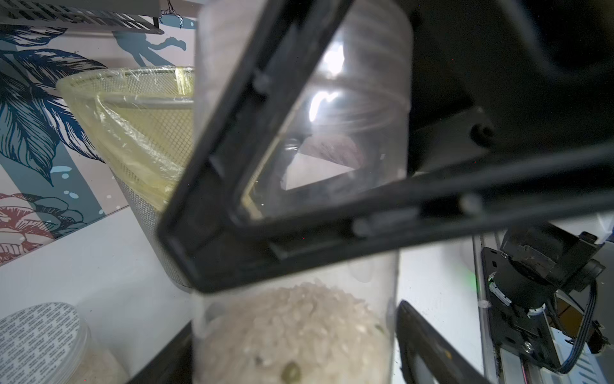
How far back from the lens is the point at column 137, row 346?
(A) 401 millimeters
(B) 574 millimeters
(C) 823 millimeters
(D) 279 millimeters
D

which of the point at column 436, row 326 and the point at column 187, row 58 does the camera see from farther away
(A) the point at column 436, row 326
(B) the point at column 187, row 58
B

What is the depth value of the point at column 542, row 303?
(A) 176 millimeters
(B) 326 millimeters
B

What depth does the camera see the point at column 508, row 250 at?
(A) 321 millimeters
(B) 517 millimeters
A

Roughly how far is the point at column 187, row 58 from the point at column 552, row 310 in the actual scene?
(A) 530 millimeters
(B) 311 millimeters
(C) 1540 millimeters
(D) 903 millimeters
D

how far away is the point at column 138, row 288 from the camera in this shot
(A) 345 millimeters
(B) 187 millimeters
A

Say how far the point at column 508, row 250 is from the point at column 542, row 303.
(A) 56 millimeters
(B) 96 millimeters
B

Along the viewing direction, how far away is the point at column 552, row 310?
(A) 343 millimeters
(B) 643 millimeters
A

